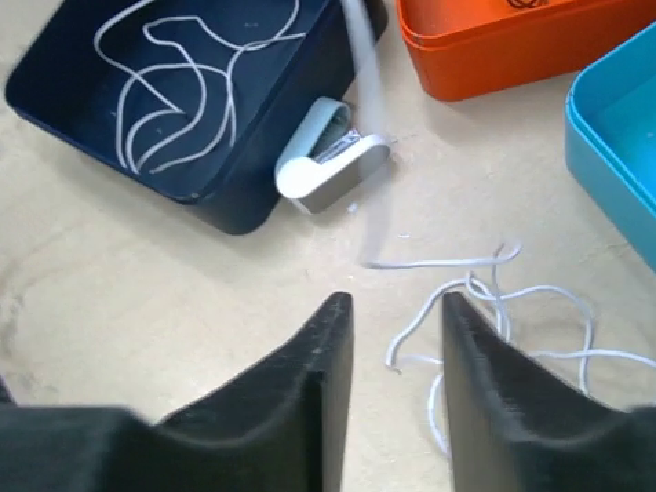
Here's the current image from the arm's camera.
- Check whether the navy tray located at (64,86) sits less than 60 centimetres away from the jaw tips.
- yes
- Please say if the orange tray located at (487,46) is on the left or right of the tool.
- right
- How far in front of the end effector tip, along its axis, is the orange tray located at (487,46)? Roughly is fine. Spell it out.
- twenty centimetres
